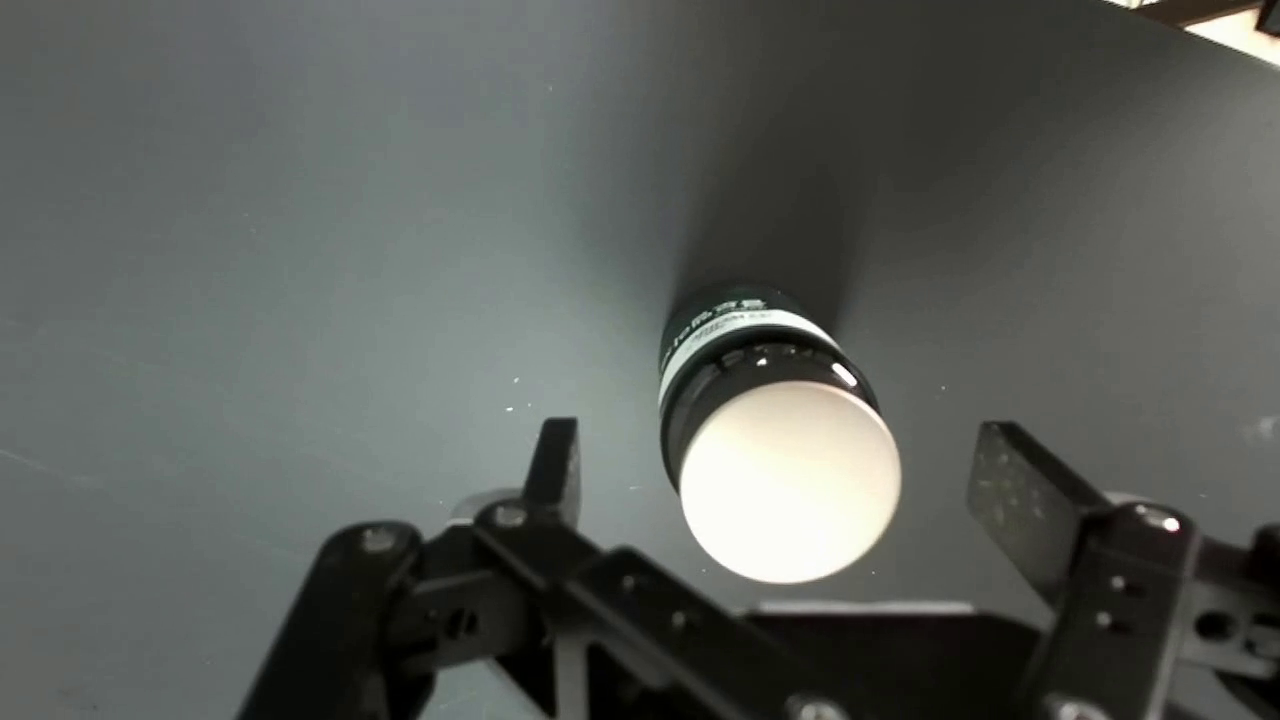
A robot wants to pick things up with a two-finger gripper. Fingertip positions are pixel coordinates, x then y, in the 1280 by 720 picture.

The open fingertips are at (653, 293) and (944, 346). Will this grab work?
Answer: No

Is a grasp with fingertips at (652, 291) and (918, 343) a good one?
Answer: No

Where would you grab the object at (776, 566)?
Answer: [[639, 481], [907, 384]]

